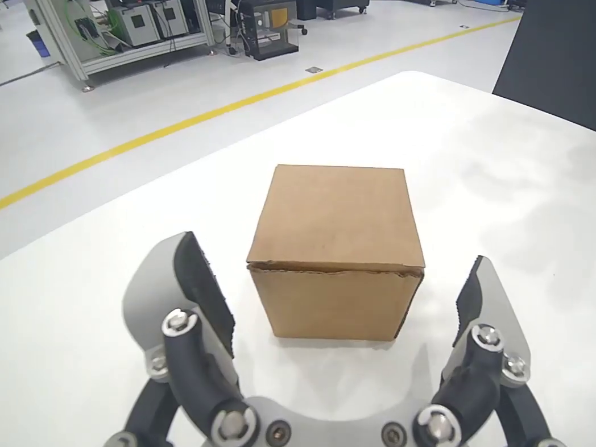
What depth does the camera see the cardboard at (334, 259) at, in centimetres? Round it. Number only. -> 12
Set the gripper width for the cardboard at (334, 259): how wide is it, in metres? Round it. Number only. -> 0.08
